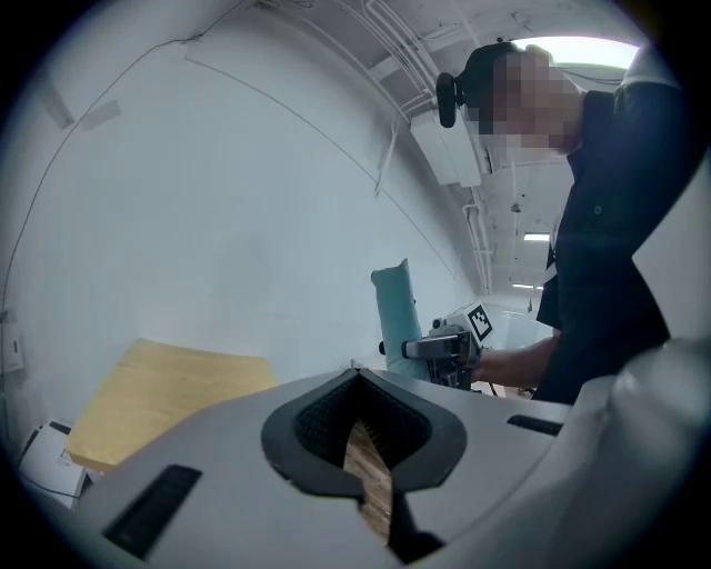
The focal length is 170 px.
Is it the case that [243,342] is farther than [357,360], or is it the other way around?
[357,360]

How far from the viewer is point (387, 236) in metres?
1.41

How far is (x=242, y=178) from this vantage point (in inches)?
25.33

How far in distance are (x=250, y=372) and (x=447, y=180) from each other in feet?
8.16

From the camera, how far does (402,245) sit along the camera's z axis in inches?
62.34

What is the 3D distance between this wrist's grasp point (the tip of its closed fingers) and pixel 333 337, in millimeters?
1046

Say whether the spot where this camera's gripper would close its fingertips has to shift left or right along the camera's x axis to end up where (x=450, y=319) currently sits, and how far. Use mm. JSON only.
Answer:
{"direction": "right", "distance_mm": 164}

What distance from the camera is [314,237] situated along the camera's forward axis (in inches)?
37.48

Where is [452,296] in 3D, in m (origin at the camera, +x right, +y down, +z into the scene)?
(1.829, 0.216, 2.889)

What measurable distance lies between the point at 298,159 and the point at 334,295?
86.2 centimetres

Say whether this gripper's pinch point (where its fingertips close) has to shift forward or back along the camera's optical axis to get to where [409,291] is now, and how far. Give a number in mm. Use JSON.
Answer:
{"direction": "forward", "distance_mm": 141}

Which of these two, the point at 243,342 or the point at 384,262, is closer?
the point at 243,342

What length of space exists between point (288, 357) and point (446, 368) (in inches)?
34.85

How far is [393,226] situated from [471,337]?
138.3cm

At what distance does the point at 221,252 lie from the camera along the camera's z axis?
24.83 inches

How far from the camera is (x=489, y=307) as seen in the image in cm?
451.1

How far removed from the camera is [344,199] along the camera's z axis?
1.07m

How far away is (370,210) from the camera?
4.072 ft

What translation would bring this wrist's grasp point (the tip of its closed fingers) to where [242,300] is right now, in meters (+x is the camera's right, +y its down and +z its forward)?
(-0.541, 0.023, 0.602)

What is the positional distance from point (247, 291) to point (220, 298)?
127mm

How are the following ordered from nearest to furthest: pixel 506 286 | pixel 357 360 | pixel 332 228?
pixel 332 228 → pixel 357 360 → pixel 506 286

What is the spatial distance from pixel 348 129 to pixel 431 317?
235.1cm

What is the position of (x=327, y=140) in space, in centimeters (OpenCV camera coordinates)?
(-18.7, -97.0, 91.9)

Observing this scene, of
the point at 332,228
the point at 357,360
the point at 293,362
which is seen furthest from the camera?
the point at 357,360

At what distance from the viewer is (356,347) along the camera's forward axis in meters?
1.25

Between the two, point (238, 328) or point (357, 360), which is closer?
point (238, 328)

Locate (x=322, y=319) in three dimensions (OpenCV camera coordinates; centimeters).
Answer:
(-20.2, 21.9, 103.0)
